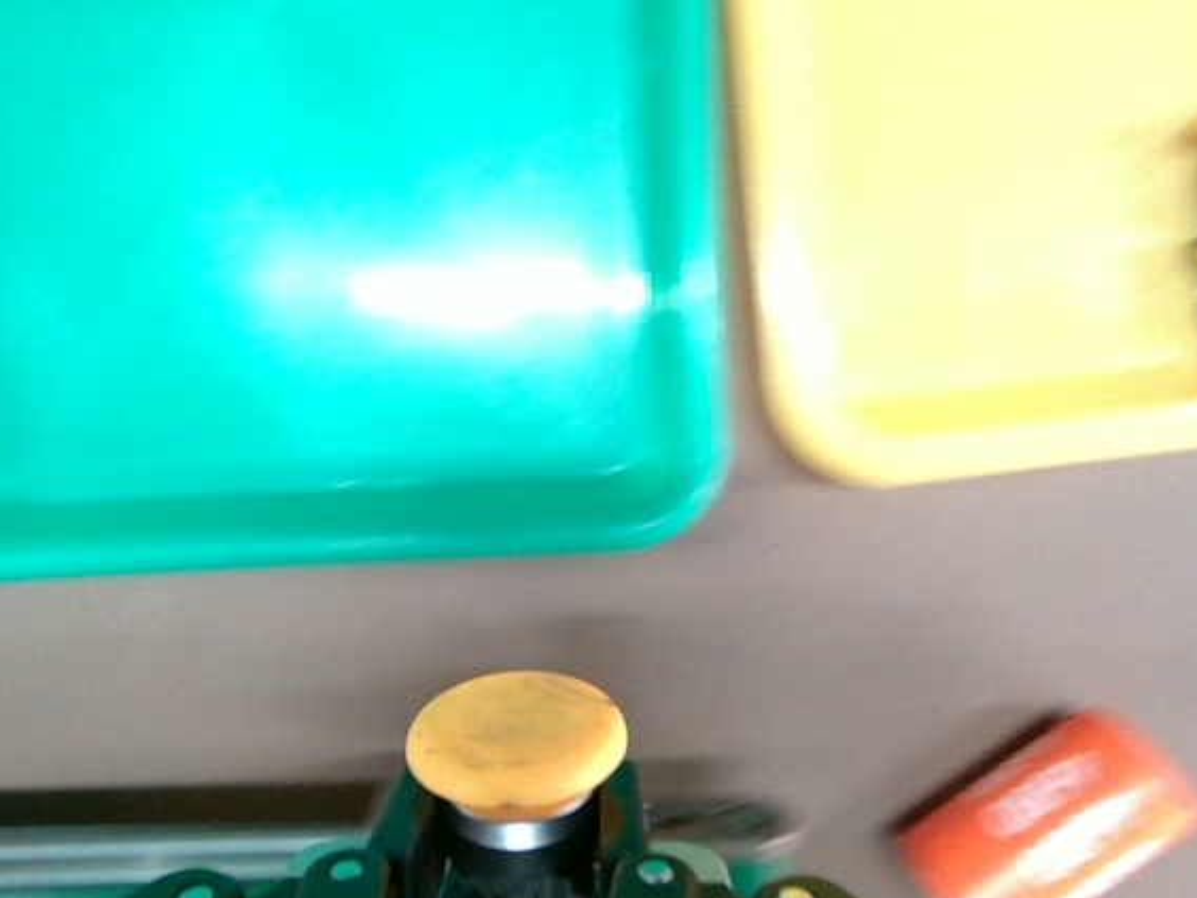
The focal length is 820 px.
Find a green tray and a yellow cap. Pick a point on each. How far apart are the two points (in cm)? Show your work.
Green tray: pixel (274, 281), depth: about 25.5 cm
Yellow cap: pixel (506, 744), depth: about 14.0 cm
Gap in the image plane: about 13.9 cm
Depth gap = 25.5 - 14.0 = 11.5 cm
Straight-line distance = sqrt(gap in the image plane^2 + depth gap^2) = sqrt(13.9^2 + 11.5^2) = 18.0 cm
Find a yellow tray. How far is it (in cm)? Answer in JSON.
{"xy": [979, 202], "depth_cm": 26.2}
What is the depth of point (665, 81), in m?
0.241
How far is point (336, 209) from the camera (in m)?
0.253
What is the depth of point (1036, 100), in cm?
25.8
